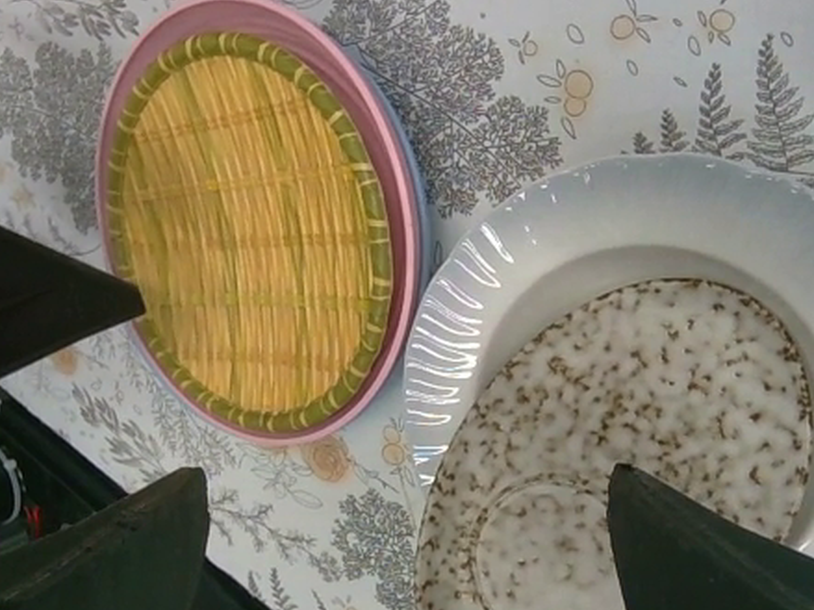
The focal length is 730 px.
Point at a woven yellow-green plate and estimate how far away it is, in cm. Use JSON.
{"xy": [247, 204], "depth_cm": 33.4}
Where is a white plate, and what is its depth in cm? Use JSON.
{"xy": [605, 225], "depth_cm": 24.0}
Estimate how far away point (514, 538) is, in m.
0.28
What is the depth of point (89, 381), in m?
0.47
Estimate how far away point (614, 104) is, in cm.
26.9
